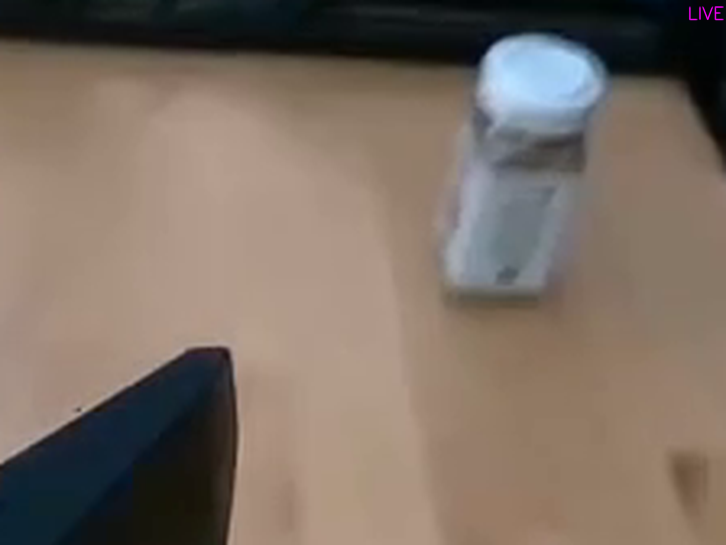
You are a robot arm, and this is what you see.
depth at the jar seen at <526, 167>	38.7 cm
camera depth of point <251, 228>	45.6 cm
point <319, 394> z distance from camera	40.1 cm
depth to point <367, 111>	52.5 cm
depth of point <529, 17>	58.5 cm
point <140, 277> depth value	43.0 cm
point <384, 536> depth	36.2 cm
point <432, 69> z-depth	55.7 cm
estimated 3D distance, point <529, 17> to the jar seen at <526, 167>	22.7 cm
